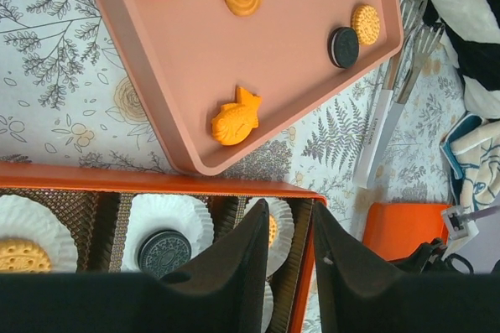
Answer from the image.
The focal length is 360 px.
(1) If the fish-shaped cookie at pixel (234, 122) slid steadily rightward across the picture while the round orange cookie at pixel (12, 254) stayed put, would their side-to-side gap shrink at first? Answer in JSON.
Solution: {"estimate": "no"}
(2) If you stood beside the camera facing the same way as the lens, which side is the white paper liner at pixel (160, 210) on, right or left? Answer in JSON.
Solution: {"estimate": "left"}
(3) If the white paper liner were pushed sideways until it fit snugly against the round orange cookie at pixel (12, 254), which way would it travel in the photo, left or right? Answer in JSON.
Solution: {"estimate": "left"}
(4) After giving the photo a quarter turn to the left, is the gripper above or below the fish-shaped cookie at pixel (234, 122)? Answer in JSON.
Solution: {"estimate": "above"}
